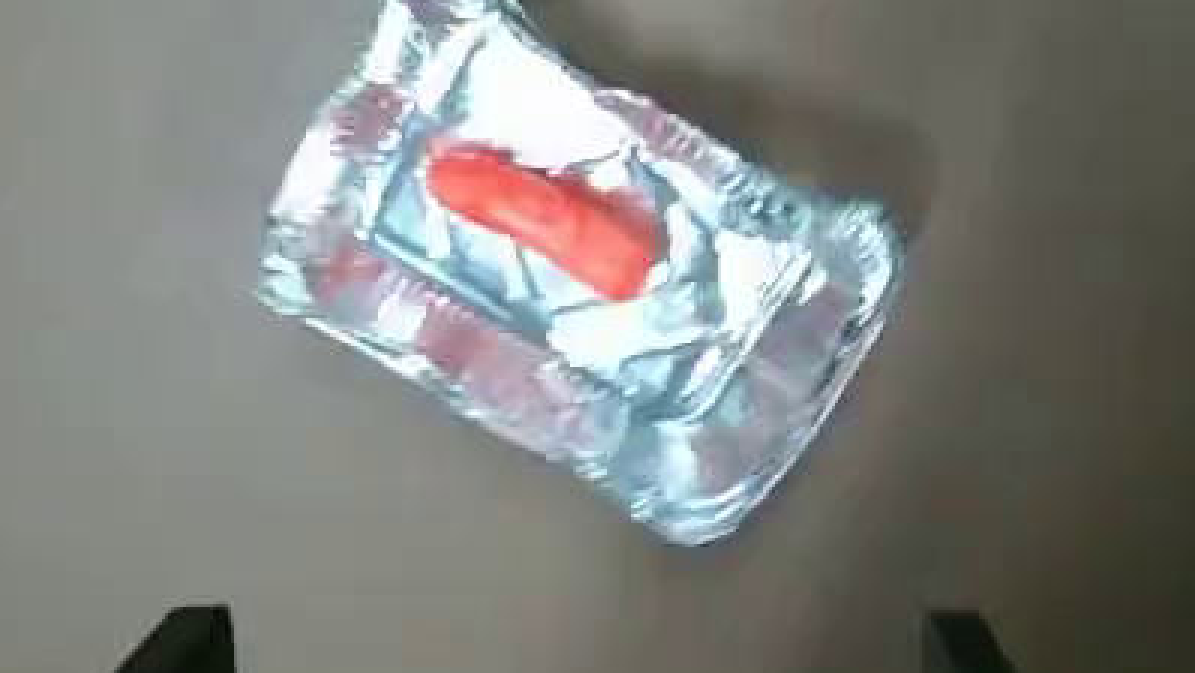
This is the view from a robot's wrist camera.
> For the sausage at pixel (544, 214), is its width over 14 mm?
Yes.
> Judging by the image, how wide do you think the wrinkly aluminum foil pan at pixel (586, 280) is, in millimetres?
141
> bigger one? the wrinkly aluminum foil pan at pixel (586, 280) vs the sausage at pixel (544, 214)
wrinkly aluminum foil pan
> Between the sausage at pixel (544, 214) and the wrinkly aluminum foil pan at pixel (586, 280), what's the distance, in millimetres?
32
